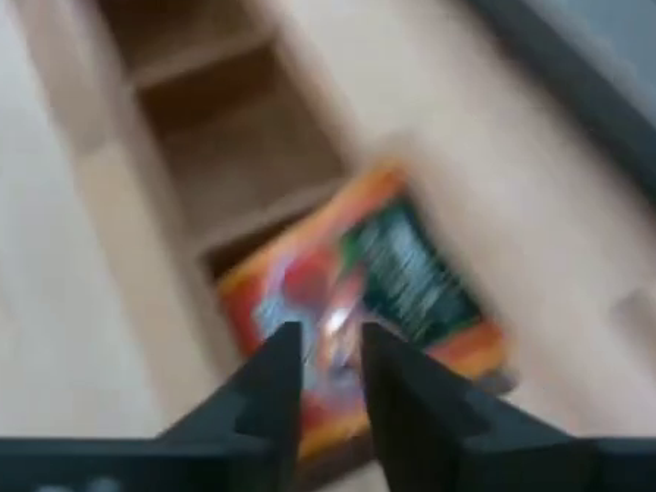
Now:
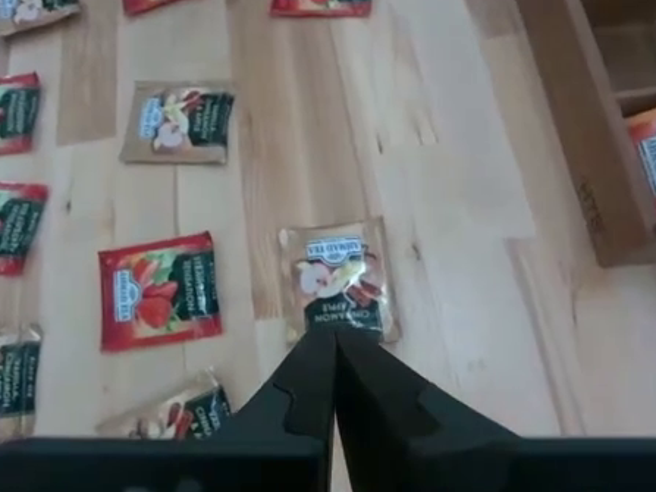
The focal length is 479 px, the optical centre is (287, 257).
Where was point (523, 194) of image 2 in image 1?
[154, 399]
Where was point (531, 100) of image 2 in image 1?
[152, 239]
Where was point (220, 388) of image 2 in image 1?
out of view
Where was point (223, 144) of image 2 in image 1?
out of view
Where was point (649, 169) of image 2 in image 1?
hidden
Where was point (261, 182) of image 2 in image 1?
out of view
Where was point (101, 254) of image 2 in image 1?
out of view
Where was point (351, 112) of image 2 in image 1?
out of view
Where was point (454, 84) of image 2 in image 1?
[41, 242]
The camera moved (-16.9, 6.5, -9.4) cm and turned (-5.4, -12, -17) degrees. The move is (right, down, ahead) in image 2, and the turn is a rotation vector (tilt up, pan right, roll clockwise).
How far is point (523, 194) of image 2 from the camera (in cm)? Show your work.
Match in image 1: (154, 399)
Lens distortion: small
With the camera's turn undone = (154, 399) rotated by (5.4, 12, 17) degrees = (231, 319)
Parallax in x = 231 - 523 = -292 px
Pixels from centre = 231 - 287 = -56 px
Depth = (focal length * move right - pixels from centre * move ahead) / parallax = (479 * (-16.9) - (-56) * (-9.4)) / (-292) = (-8095.1 - 526.4) / (-292) = -8621.5 / (-292) = 29.5 cm
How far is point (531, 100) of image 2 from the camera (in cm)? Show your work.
Match in image 1: (152, 239)
Lens distortion: small
With the camera's turn undone = (152, 239) rotated by (5.4, 12, 17) degrees = (271, 172)
Parallax in x = 271 - 531 = -260 px
Pixels from centre = 271 - 287 = -16 px
Depth = (focal length * move right - pixels from centre * move ahead) / parallax = (479 * (-16.9) - (-16) * (-9.4)) / (-260) = (-8095.1 - 150.4) / (-260) = -8245.5 / (-260) = 31.7 cm
